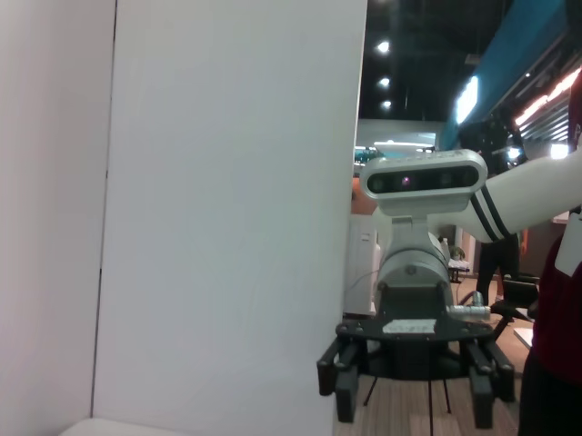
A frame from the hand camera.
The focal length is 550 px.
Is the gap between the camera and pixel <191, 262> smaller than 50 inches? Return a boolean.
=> true
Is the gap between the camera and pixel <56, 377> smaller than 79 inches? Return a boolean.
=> true
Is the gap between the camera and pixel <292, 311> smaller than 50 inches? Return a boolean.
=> true
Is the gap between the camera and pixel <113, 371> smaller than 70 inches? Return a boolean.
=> true
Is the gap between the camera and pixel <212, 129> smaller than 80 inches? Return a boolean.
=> true
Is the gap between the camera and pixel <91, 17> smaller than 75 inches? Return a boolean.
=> true
